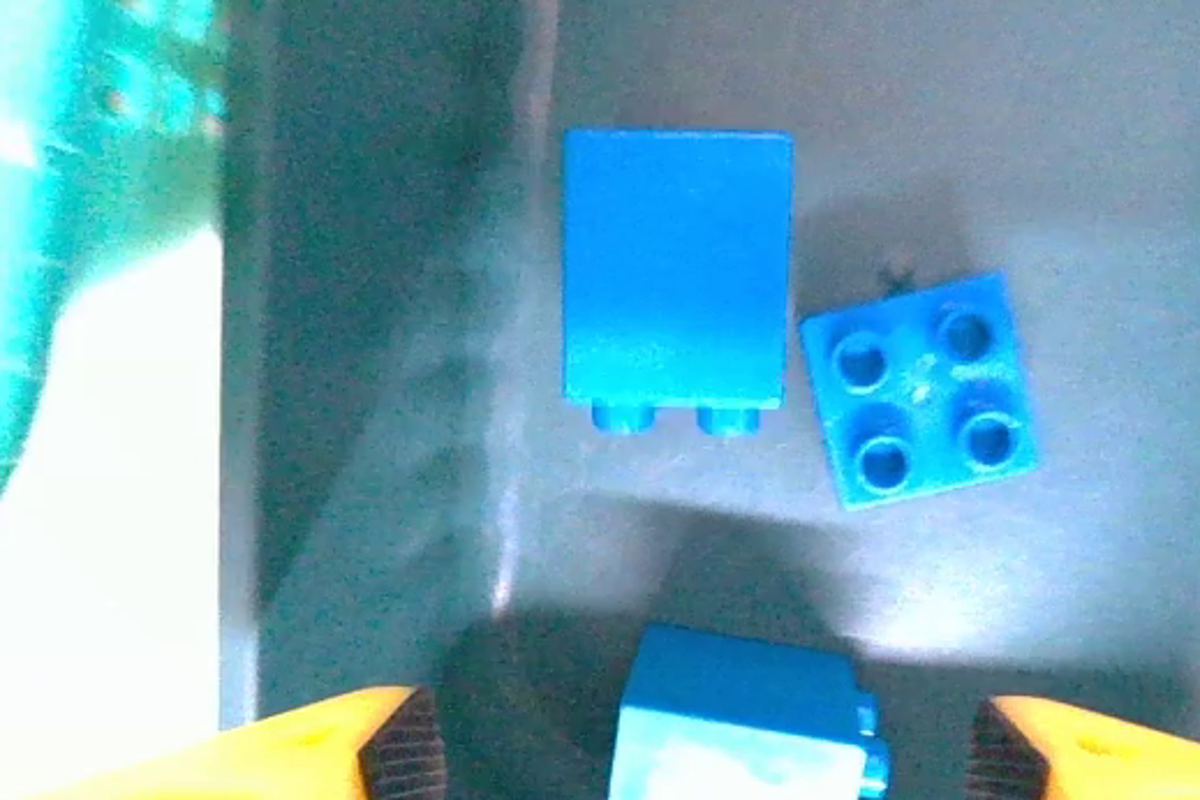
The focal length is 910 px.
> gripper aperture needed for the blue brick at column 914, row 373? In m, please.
0.032m
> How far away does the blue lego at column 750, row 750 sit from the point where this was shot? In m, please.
0.140m
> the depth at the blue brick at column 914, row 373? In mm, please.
141mm
